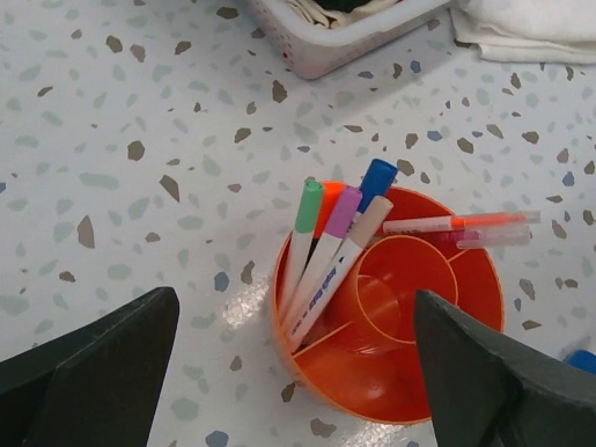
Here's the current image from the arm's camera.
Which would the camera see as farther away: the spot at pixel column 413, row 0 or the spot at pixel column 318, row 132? the spot at pixel column 318, row 132
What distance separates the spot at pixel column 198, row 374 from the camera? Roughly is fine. 13 inches
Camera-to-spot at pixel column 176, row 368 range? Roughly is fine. 13 inches
